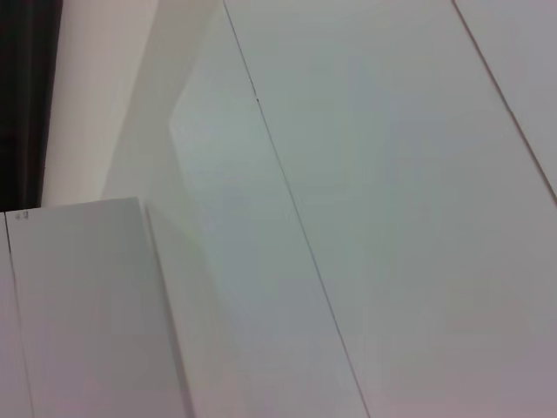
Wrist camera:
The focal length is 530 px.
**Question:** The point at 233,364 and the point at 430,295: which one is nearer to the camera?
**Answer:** The point at 430,295

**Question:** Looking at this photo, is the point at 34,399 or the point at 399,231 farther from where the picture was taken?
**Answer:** The point at 34,399

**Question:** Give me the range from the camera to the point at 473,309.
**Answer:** Roughly 19.2 inches

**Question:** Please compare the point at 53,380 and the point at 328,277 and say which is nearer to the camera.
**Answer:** The point at 328,277

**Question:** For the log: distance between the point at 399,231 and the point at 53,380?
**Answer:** Roughly 40.5 inches

